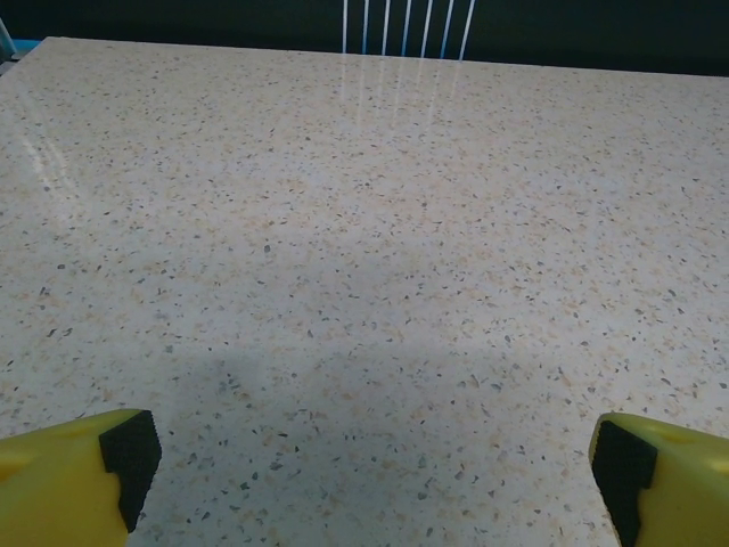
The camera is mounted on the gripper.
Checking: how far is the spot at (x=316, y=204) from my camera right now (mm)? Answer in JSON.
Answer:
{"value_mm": 256}
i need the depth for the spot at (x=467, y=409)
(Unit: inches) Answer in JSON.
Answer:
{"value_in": 7.0}
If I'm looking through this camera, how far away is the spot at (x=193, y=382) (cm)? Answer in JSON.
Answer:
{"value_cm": 17.9}
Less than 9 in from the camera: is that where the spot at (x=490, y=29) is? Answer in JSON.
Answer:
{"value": false}
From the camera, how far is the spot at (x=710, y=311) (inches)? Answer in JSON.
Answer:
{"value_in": 8.7}
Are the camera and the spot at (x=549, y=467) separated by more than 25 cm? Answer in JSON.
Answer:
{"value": false}
